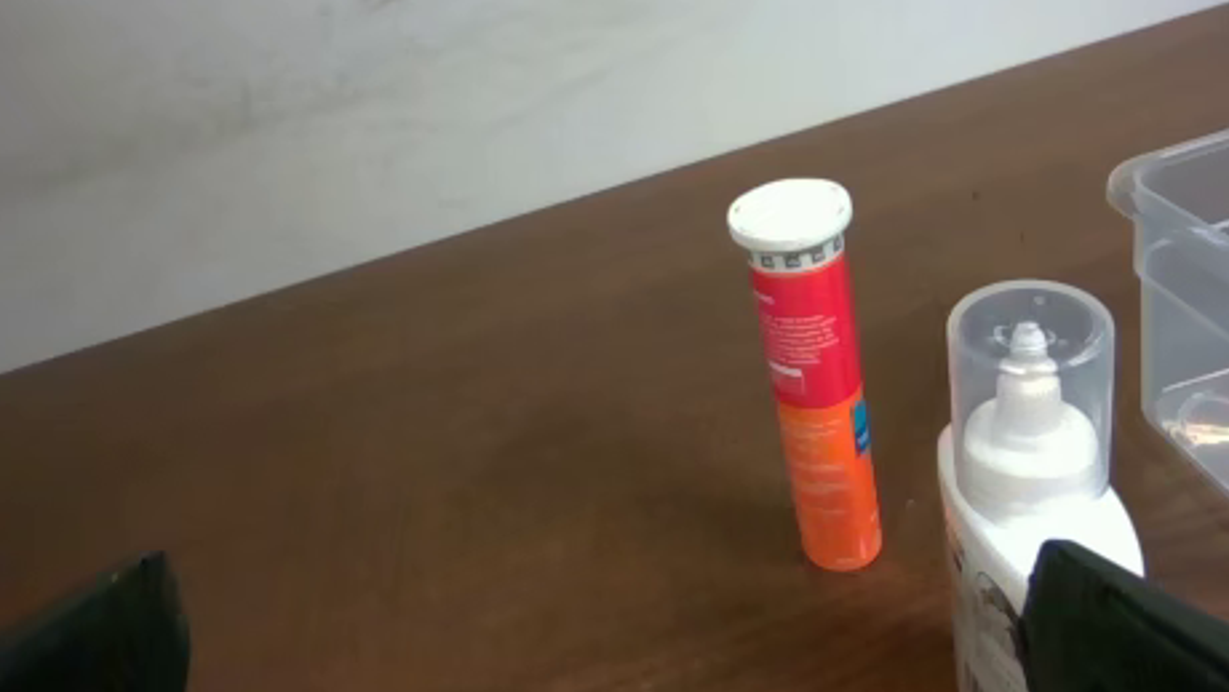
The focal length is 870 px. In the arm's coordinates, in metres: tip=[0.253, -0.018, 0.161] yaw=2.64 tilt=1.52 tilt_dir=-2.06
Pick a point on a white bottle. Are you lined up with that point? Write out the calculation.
White bottle: at (1027, 495)
Where the gripper would land if it went straight down: below the image
Offset right in the image ≈ 0.073 m
Offset up in the image ≈ 0.069 m
Image right, in the arm's axes = (cos(yaw), sin(yaw)) = (cos(2.64), sin(2.64)) = (-0.877, 0.481)
Image up, in the arm's axes = (-sin(yaw), cos(yaw)) = (-0.481, -0.877)
Move = offset right × image right + offset up × image up = 0.073 × (-0.877, 0.481) + 0.069 × (-0.481, -0.877) = (-0.097, -0.025) m
Target = tip + move = (0.253, -0.018) + (-0.097, -0.025) = (0.156, -0.043) m
Length of the move = √((-0.097)² + (-0.025)²) = 0.100 m
Lined up (within 0.02 m)? 0.100 ≥ 0.02, so no
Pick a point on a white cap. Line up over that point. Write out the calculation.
White cap: at (789, 215)
Where the gripper would land if it went straight down: below the image
Offset right in the image ≈ 0.042 m
Offset up in the image ≈ 0.153 m
Image right, in the arm's axes = (cos(yaw), sin(yaw)) = (cos(2.64), sin(2.64)) = (-0.877, 0.481)
Image up, in the arm's axes = (-sin(yaw), cos(yaw)) = (-0.481, -0.877)
Move = offset right × image right + offset up × image up = 0.042 × (-0.877, 0.481) + 0.153 × (-0.481, -0.877) = (-0.110, -0.114) m
Target = tip + move = (0.253, -0.018) + (-0.110, -0.114) = (0.143, -0.132) m
Length of the move = √((-0.110)² + (-0.114)²) = 0.158 m
Lined up before the move (within 0.02 m)? 0.158 ≥ 0.02, so no
